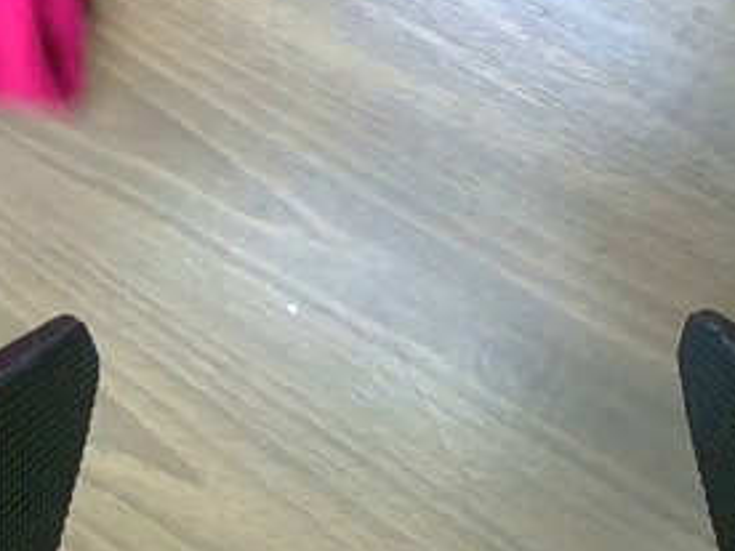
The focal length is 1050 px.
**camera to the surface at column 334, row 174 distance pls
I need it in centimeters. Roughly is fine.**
~24 centimeters

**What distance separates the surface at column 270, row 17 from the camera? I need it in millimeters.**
~238 millimeters

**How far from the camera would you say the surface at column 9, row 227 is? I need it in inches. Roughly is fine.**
~11 inches

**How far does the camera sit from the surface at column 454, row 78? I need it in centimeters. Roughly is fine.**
~22 centimeters

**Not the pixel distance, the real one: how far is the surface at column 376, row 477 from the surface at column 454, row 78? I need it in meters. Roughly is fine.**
~0.09 meters

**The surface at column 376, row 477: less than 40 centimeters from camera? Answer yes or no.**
Yes

